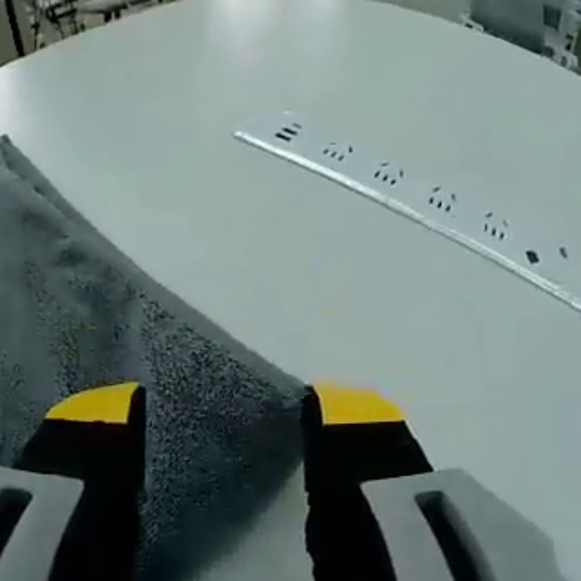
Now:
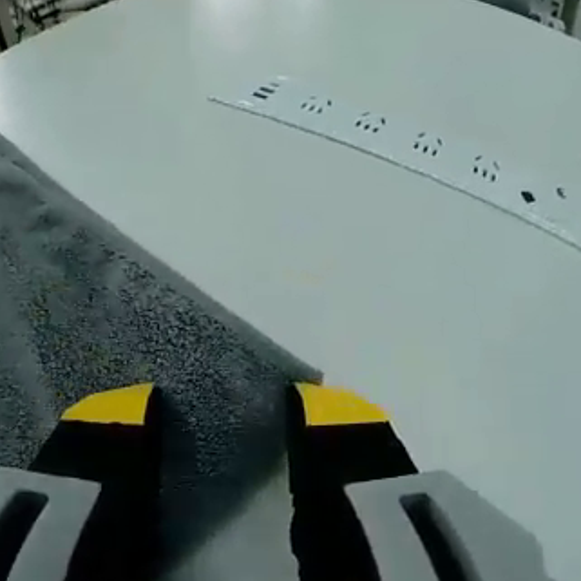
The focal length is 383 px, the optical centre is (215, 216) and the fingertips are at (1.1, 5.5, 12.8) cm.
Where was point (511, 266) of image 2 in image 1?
[509, 326]
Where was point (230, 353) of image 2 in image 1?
[245, 390]
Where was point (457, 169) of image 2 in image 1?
[468, 226]
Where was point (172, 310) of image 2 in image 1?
[189, 351]
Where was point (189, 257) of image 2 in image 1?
[206, 295]
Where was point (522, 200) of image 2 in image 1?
[526, 259]
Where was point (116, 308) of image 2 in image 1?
[137, 346]
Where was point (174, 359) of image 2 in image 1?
[189, 396]
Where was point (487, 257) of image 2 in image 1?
[488, 317]
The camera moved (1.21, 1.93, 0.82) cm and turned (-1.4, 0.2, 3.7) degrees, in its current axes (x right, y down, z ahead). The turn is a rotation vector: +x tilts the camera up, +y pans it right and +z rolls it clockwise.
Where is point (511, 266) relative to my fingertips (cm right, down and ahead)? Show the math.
Match in image 1: (509, 326)
Lens distortion: too large to triangulate
Depth by eye ≈ 14.6 cm
Right of the camera ≈ 14.6 cm
Down from the camera ≈ 2.5 cm
Offset = (right, down, depth) - fingertips = (14.6, 2.5, 14.6) - (1.1, 5.5, 12.8) = (13.5, -3.0, 1.8) cm
Between the fingers? no
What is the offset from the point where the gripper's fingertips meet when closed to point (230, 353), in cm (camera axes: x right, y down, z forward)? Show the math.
Match in image 1: (245, 390)
Lens distortion: too large to triangulate
Depth by eye ≈ 13.3 cm
Right of the camera ≈ 0.6 cm
Down from the camera ≈ 5.0 cm
Offset = (right, down, depth) - fingertips = (0.6, 5.0, 13.3) - (1.1, 5.5, 12.8) = (-0.5, -0.5, 0.5) cm
Between the fingers? maybe
